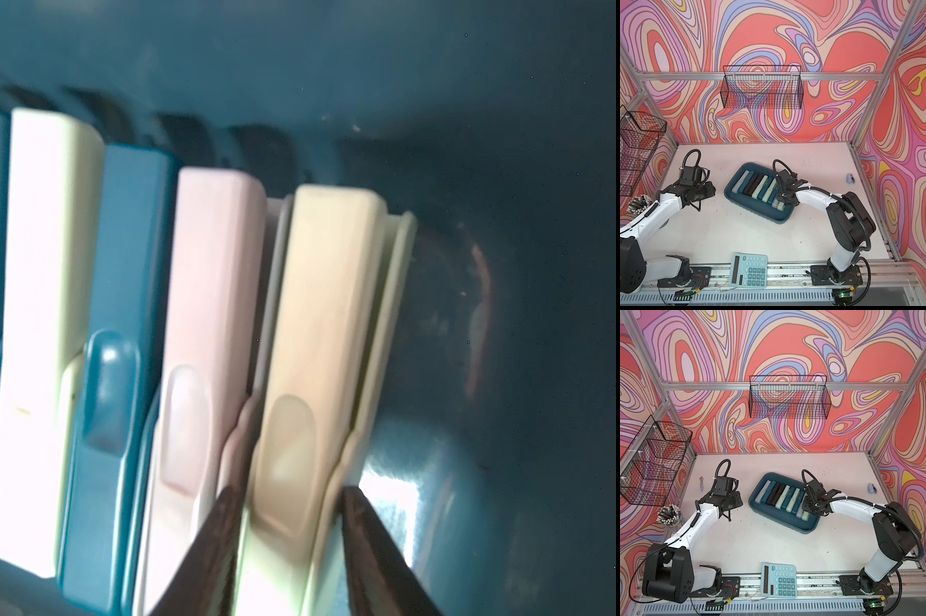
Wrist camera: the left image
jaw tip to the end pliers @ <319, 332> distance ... 5 cm
